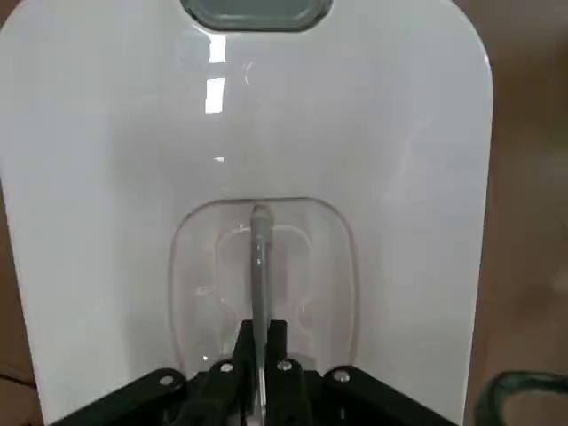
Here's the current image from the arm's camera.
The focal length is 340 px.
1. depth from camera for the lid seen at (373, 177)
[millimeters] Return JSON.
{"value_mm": 162}
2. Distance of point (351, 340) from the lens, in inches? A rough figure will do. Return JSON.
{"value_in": 7}
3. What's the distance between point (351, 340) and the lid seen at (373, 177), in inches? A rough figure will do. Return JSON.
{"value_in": 3}
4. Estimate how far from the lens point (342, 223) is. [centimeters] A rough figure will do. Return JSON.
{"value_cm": 17}
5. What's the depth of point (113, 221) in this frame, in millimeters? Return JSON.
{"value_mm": 153}
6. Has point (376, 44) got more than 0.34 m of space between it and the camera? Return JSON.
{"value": false}
